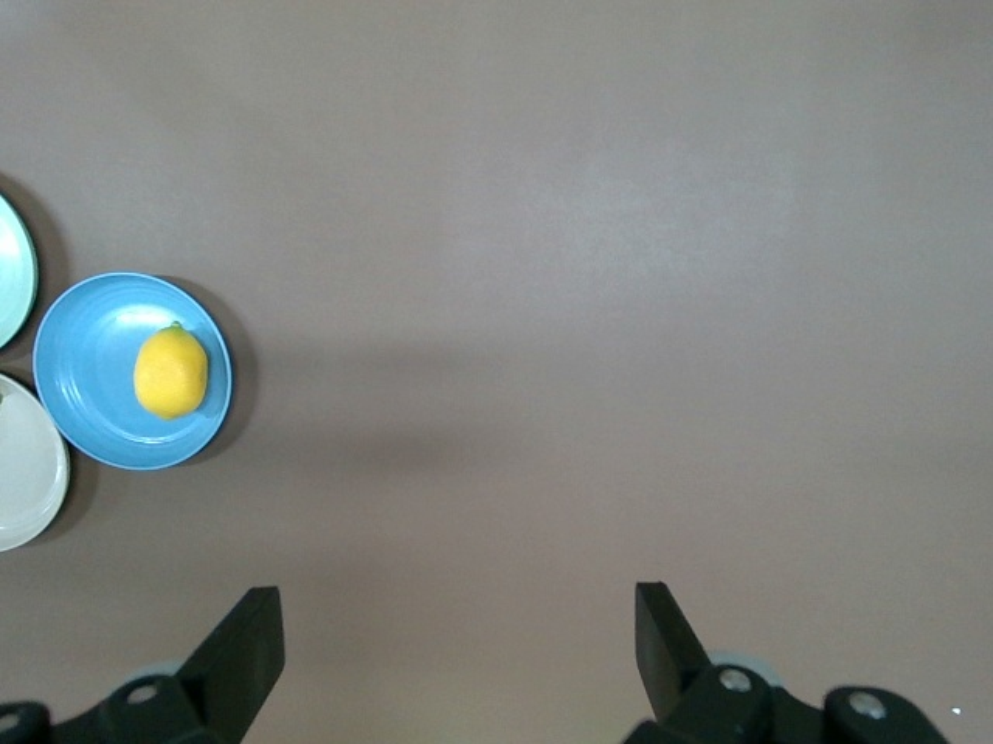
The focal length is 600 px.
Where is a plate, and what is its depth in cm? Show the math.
Position in the image: (86, 349)
Opposite edges: (33, 372), (231, 372)
Size in the image = 231 - 33 = 198 px
Physical size ≈ 19.9 cm
Depth = focal length × physical size / size in the image = 600 × 19.9 / 198 = 60.3 cm
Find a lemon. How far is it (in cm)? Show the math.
Position in the image: (172, 374)
Opposite edges: (141, 405), (201, 346)
Size in the image = √((201 - 141)² + (405 - 346)²) = 84 px
Physical size ≈ 7.6 cm
Depth = focal length × physical size / size in the image = 600 × 7.6 / 84 = 54.3 cm
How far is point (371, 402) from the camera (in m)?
0.611
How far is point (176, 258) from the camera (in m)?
0.597
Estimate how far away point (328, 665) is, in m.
0.658
